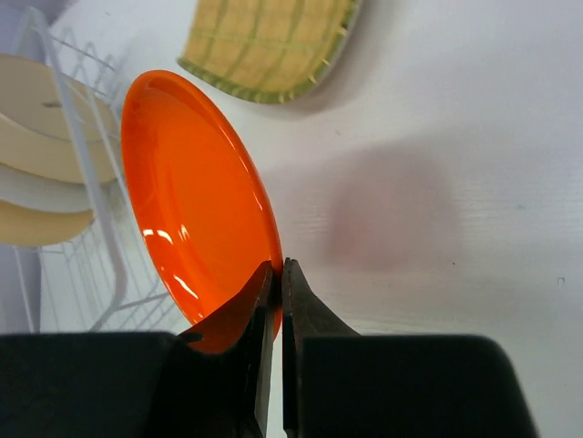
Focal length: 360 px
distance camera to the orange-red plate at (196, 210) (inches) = 8.0
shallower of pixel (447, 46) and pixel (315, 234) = pixel (447, 46)
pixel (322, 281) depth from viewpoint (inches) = 11.3
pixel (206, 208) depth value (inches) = 7.8
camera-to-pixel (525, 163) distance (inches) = 8.1
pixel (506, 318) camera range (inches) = 8.2
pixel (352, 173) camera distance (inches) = 10.8
